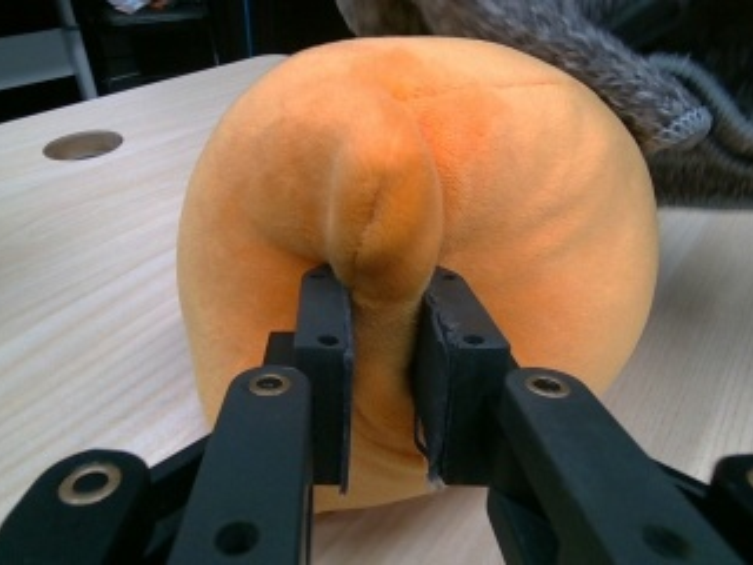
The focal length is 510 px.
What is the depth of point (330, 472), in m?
0.08
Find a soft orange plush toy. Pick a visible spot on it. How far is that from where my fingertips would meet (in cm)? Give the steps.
Where the fingertips would meet: pixel (377, 316), depth ≈ 11.4 cm
Soft orange plush toy: pixel (412, 154), depth ≈ 8.5 cm
Forward = object depth - fingertip depth = 8.5 - 11.4 = -2.9 cm
Right of the fingertips ≈ 0.3 cm
Down from the fingertips ≈ -2.9 cm
Total distance = sqrt(forward^2 + right^2 + down^2) = sqrt((-2.9)^2 + 0.3^2 + (-2.9)^2) = 4.1 cm
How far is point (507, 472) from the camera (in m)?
0.07
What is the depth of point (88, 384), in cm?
17.1
